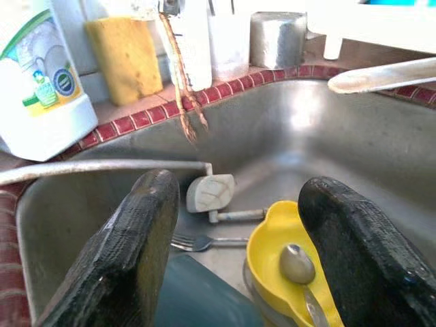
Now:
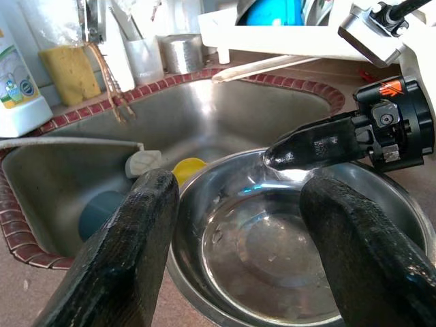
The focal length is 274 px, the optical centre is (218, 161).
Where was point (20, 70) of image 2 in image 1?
[57, 53]
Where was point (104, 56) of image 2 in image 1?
[177, 36]
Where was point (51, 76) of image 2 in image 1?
[99, 60]
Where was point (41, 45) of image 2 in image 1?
[88, 12]
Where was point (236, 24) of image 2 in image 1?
[362, 2]
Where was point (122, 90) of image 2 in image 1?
[194, 88]
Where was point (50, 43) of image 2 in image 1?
[101, 9]
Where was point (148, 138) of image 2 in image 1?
[219, 157]
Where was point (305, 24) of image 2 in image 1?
out of view
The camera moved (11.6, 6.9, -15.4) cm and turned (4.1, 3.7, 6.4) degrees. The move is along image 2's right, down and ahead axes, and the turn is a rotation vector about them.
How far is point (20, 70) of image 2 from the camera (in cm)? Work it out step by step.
Match in image 1: (57, 53)
Lens distortion: small
Corrected for the turn = (57, 53) rotated by (-4.1, -3.7, -6.4) degrees = (26, 91)
Disparity in y = 91 − 70 = 21 px
Pixels from centre = 91 − 161 = -70 px
Depth = (focal length × move down − pixels from centre × move ahead) ÷ disparity = (274 × 6.9 − (-70) × (-15.4)) ÷ 21 = (1890.6 − 1078) ÷ 21 = 812.6 ÷ 21 = 38.7 cm
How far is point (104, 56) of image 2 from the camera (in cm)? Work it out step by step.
Match in image 1: (177, 36)
Lens distortion: small
Corrected for the turn = (177, 36) rotated by (-4.1, -3.7, -6.4) degrees = (148, 64)
Disparity in x = 148 − 104 = 44 px
Pixels from centre = 148 − 218 = -70 px
Depth = (focal length × move right − pixels from centre × move ahead) ÷ disparity = (274 × 11.6 − (-70) × (-15.4)) ÷ 44 = (3178.4 − 1078) ÷ 44 = 2100.4 ÷ 44 = 47.7 cm
